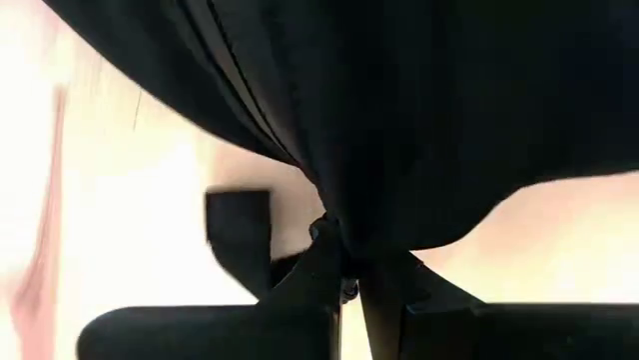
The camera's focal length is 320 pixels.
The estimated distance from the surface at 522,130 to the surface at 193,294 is sixteen centimetres.
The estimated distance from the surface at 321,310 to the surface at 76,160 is fourteen centimetres.
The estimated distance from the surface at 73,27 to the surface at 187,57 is four centimetres.
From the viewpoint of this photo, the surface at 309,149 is thirteen centimetres away.
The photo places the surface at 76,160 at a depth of thirteen centimetres.
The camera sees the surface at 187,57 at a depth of thirteen centimetres.
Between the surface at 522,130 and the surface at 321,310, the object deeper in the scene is the surface at 522,130.
